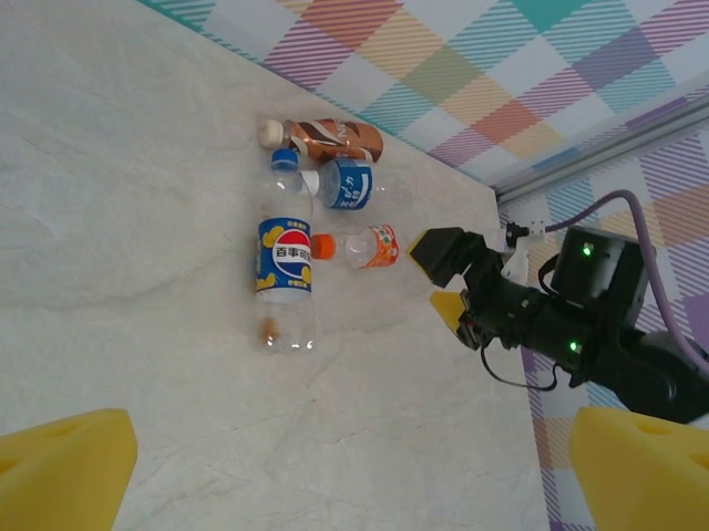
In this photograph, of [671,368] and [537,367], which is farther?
[537,367]

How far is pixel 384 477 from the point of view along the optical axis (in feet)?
1.687

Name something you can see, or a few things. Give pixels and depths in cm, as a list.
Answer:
- orange-label bottle [371,246]: 53.2 cm

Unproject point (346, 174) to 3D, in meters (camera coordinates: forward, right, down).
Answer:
(0.534, -0.002, -0.114)

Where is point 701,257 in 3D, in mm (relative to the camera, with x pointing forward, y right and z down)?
(687, 564, -16)

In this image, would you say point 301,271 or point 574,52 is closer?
point 301,271

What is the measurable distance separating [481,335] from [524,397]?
386 millimetres

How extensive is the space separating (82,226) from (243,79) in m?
0.280

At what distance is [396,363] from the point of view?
0.580 metres

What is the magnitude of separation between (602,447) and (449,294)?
0.465 metres

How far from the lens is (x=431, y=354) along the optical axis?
633mm

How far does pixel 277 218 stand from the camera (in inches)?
17.78

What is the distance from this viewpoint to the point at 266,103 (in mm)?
558

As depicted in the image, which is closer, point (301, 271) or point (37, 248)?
point (37, 248)

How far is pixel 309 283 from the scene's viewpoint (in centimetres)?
44.9

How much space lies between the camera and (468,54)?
0.594 m

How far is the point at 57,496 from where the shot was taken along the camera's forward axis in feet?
0.229

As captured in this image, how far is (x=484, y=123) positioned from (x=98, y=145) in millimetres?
590
